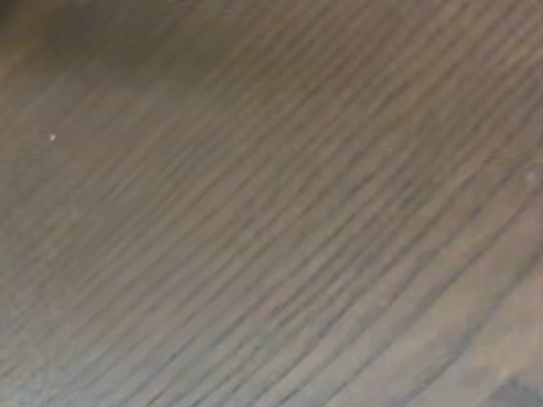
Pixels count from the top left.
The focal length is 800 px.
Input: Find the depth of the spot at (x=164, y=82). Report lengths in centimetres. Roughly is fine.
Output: Close to 26 cm.
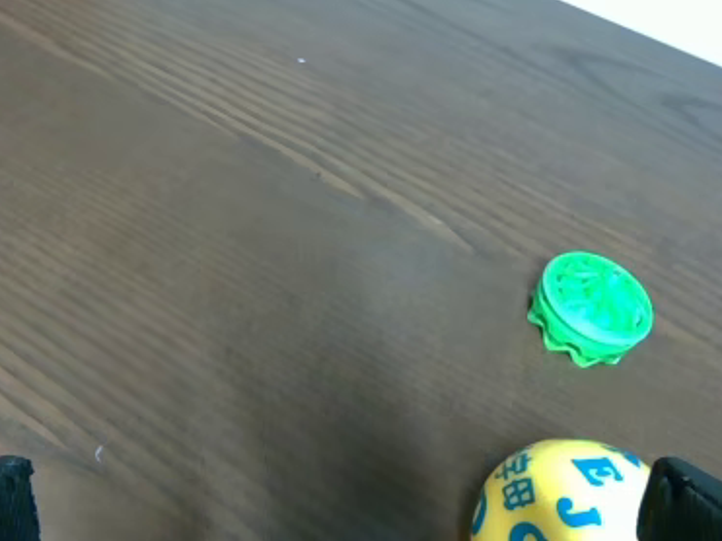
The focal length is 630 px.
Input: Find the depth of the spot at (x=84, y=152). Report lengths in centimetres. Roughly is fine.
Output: Close to 30 cm.
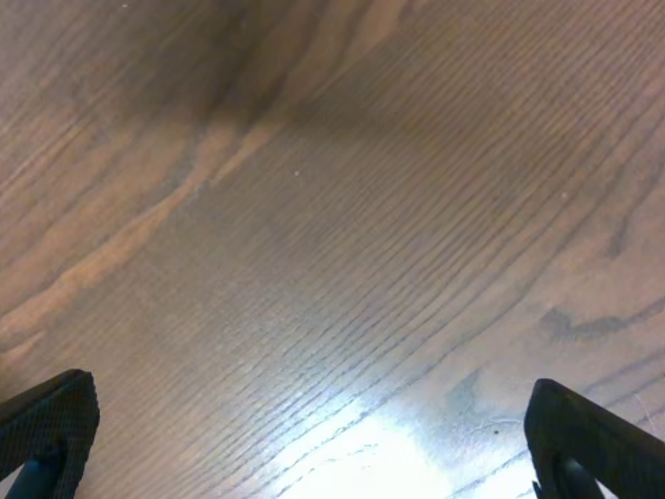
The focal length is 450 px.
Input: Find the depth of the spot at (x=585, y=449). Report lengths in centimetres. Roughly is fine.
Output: Close to 8 cm.
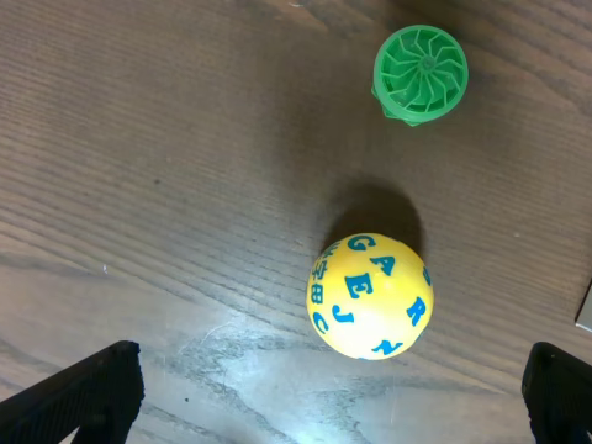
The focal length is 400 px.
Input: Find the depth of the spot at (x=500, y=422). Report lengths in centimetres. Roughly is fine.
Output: Close to 24 cm.
